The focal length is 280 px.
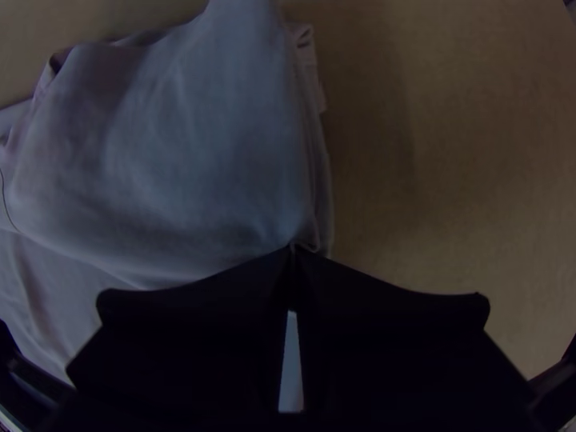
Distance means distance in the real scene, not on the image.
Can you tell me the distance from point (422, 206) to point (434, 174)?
0.054 ft

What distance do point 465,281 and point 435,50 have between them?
125 millimetres

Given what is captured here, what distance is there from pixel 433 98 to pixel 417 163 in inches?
1.40

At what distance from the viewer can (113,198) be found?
0.353ft

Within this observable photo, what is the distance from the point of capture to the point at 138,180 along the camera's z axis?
0.349 feet

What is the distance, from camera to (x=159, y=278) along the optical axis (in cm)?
11.1

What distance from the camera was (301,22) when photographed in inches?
4.34

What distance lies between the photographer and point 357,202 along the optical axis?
11.8 cm

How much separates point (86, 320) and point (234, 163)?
0.131 metres

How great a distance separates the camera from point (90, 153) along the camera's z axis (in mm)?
102

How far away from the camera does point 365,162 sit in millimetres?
117

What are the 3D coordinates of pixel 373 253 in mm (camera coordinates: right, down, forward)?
(38, 17, 120)

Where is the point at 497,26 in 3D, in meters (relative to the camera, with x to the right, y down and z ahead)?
(0.141, -0.121, 0.109)

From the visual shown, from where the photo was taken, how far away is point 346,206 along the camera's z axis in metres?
0.118

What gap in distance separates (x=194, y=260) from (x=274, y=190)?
45 millimetres

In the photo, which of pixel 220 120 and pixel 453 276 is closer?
pixel 220 120

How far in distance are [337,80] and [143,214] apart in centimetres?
10.6

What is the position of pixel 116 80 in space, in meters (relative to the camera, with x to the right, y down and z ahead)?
(-0.080, -0.060, 0.097)

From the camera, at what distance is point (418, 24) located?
0.110 metres
